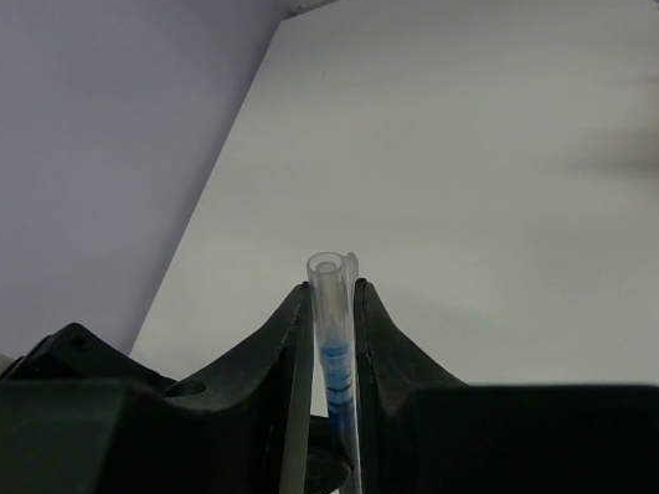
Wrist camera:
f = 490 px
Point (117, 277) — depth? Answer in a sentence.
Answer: Relative to the camera, point (117, 277) sits at a depth of 0.710 meters.
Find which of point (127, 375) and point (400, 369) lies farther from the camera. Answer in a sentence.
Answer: Between point (127, 375) and point (400, 369), the one lying at greater depth is point (127, 375).
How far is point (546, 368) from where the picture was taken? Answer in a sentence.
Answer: Judging by eye, point (546, 368) is 0.317 meters from the camera.
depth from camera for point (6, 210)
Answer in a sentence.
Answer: Looking through the camera, point (6, 210) is about 0.613 meters away.
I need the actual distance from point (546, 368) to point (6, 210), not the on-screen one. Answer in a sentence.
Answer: The Euclidean distance from point (546, 368) to point (6, 210) measures 0.627 meters.
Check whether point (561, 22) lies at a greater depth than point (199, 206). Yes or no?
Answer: No.
